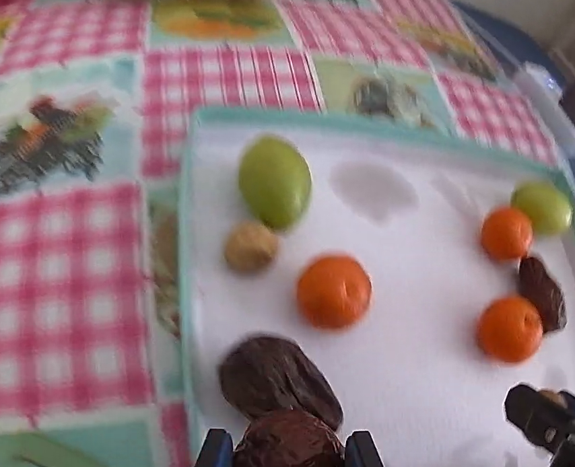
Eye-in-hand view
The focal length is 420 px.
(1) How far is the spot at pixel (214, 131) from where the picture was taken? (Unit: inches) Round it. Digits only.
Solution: 9
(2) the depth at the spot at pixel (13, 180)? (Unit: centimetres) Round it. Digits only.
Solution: 21
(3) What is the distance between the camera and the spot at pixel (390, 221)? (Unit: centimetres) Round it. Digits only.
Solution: 25
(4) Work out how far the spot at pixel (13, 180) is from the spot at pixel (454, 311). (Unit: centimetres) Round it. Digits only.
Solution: 27
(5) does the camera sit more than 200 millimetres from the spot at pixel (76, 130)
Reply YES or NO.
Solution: YES.
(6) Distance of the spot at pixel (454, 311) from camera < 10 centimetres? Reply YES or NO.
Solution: NO.
